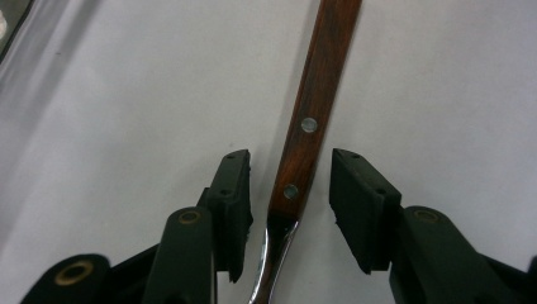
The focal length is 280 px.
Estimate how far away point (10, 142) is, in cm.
11.9
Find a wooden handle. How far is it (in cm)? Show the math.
Location: (323, 77)
Endpoints: (295, 102), (329, 110)
Size in the image = sqrt((329 - 295)^2 + (110 - 102)^2) = 35 px
Real size: about 1.4 cm
Depth = focal length * real size / size in the image = 280 * 1.4 / 35 = 11.2 cm
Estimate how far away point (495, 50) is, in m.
0.117
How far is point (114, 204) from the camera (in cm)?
11.7
